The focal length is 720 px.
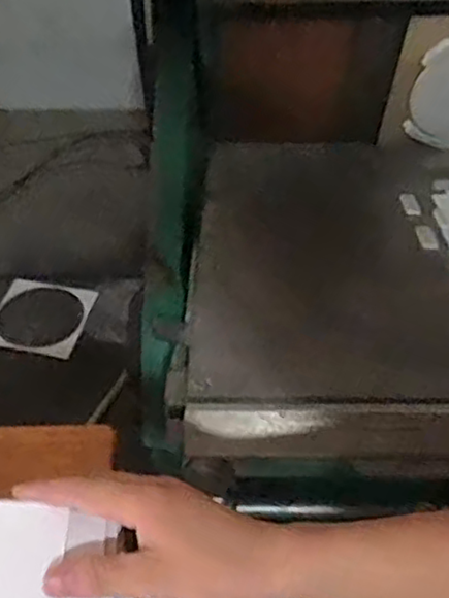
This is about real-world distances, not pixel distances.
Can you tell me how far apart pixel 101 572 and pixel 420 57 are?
1.087m

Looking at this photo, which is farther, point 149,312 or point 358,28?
point 358,28

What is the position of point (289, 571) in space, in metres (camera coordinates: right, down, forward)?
(0.037, 0.154, 0.404)

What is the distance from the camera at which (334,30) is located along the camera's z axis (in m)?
1.205

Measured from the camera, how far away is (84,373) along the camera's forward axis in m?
1.963

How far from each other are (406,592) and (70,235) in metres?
1.870

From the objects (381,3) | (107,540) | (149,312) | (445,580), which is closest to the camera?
(445,580)

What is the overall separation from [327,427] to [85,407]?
1.376 metres

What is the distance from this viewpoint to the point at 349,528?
428 mm

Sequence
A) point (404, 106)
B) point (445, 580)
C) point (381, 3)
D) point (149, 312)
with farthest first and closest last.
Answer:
1. point (404, 106)
2. point (381, 3)
3. point (149, 312)
4. point (445, 580)

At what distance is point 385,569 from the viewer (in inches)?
15.78

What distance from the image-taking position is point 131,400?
108.1cm

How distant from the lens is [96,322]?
2.099 meters

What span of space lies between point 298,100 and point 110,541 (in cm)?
106.8

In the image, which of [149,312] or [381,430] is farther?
[149,312]

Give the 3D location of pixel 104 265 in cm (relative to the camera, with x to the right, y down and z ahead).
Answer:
(-36.2, -10.0, 217.8)

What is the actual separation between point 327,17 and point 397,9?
11.0cm

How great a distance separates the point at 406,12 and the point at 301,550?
0.998 meters

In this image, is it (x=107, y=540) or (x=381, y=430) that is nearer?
(x=107, y=540)

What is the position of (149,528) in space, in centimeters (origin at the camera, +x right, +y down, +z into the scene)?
(-4.4, 13.4, 41.5)

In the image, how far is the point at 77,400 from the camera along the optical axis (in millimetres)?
1989

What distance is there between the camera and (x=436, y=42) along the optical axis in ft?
3.993

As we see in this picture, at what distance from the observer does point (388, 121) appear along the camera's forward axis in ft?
4.535
